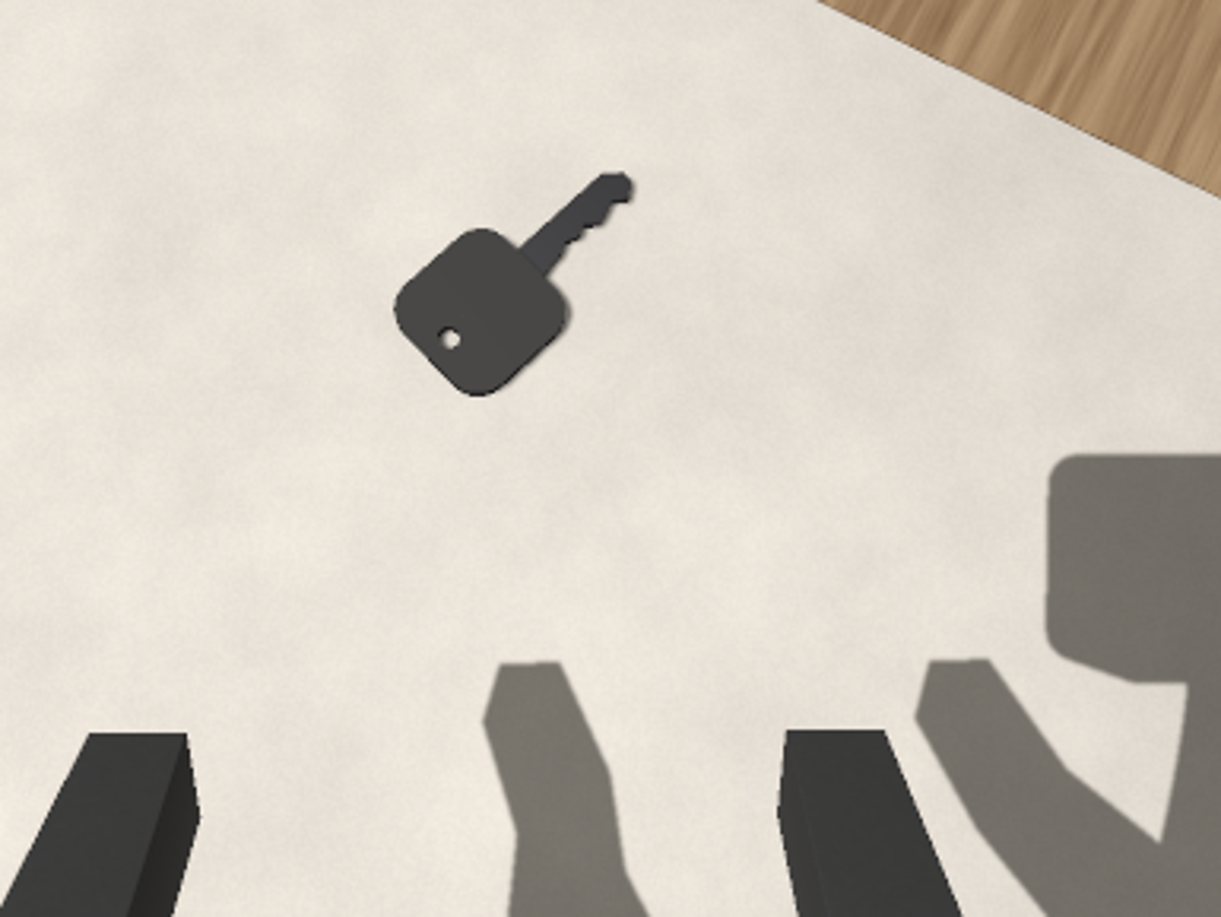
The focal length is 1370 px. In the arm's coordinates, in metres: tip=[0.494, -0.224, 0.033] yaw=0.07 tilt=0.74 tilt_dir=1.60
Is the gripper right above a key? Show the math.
Key: pixel (499, 293)
Where the gripper would land if it went straight down: (491, 751)
Error right in the image ~ 0.002 m
Error up in the image ~ 0.080 m
Image right, in the arm's axes = (cos(yaw), sin(yaw)) = (cos(0.07), sin(0.07)) = (0.998, 0.070)
Image up, in the arm's axes = (-sin(yaw), cos(yaw)) = (-0.070, 0.998)
Move = error right * image right + error up * image up = 0.002 * (0.998, 0.070) + 0.080 * (-0.070, 0.998) = (-0.004, 0.080) m
Target = tip + move = (0.494, -0.224) + (-0.004, 0.080) = (0.490, -0.144) m
Distance to move = sqrt((-0.004)**2 + 0.080**2) = 0.080 m
Lined up (within 0.02 m)? 0.080 >= 0.02, so no
